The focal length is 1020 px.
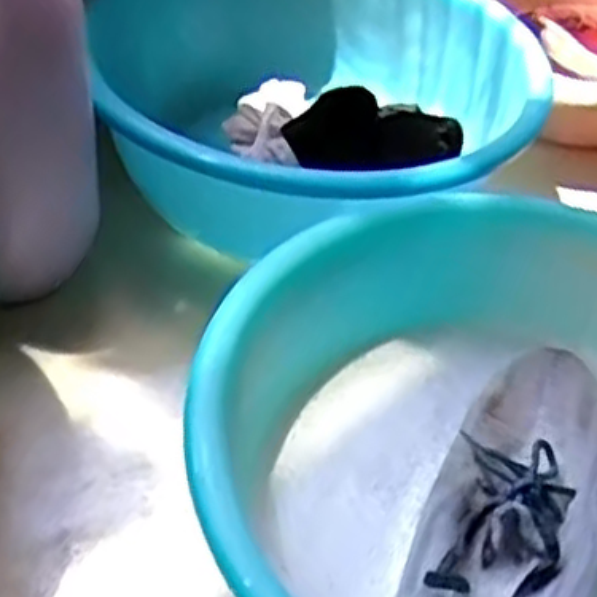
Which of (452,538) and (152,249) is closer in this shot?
(452,538)

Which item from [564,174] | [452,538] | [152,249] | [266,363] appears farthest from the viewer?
[564,174]

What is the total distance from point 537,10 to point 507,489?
1.916ft

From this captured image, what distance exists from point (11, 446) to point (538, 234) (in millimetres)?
361

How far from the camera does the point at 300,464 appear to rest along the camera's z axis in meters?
0.604

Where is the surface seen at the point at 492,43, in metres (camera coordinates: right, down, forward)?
(0.162, -0.212, 0.836)

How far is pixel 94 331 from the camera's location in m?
0.724

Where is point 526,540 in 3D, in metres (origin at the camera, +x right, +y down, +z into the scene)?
(0.124, 0.130, 0.572)

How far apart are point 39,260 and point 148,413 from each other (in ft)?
0.407

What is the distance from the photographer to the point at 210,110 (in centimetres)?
87.7

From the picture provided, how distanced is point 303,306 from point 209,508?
20.5cm

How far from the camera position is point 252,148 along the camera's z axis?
2.764 feet

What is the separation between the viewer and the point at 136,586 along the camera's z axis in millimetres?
587

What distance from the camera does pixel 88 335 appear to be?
2.367 feet

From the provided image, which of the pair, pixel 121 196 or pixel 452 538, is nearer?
pixel 452 538

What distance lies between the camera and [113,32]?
2.745ft

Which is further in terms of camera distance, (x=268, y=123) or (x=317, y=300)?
(x=268, y=123)

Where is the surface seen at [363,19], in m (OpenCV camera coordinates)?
(0.061, -0.262, 0.940)

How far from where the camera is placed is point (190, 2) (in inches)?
34.92

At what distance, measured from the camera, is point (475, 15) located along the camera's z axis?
852mm

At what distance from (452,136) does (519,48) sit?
8.8 cm

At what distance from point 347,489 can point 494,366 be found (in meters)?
0.139

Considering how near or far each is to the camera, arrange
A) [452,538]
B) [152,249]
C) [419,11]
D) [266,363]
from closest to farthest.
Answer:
[452,538] < [266,363] < [152,249] < [419,11]
